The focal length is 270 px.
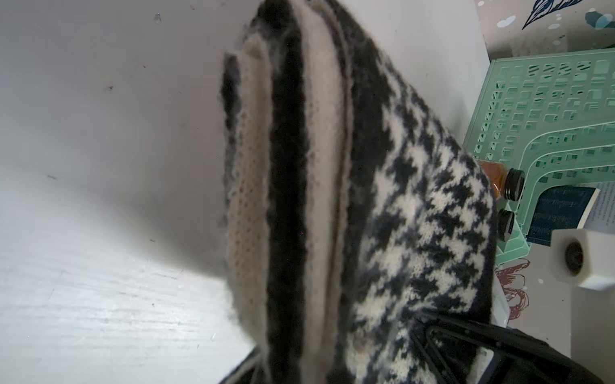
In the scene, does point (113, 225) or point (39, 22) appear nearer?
point (39, 22)

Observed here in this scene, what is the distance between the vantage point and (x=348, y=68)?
75 mm

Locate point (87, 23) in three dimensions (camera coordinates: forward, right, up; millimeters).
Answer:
(131, -113, 82)

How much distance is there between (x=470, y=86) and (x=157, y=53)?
0.50m

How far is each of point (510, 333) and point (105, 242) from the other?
23.4 cm

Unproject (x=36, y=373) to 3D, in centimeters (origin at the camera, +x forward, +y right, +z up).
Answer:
(15.5, -15.1, -9.4)

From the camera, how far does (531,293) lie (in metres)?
0.70

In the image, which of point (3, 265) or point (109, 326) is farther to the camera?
point (109, 326)

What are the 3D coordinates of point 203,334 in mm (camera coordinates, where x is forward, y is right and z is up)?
(221, -82, -105)

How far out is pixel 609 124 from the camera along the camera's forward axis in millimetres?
413

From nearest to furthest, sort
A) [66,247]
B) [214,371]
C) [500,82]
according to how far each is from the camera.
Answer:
[66,247], [214,371], [500,82]

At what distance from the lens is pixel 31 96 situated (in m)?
0.12

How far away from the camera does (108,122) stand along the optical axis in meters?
0.15

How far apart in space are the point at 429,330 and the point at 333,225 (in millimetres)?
136

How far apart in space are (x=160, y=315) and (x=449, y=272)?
0.639ft

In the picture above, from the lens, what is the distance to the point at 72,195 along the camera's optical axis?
0.15 m

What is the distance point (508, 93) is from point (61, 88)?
60.0cm

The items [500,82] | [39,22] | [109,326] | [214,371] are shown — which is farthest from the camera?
[500,82]

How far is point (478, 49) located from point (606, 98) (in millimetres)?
186

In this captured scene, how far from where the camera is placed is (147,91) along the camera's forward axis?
0.16 meters

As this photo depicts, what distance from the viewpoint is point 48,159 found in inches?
5.33

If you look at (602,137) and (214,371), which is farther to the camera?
(602,137)

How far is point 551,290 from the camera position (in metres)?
0.68
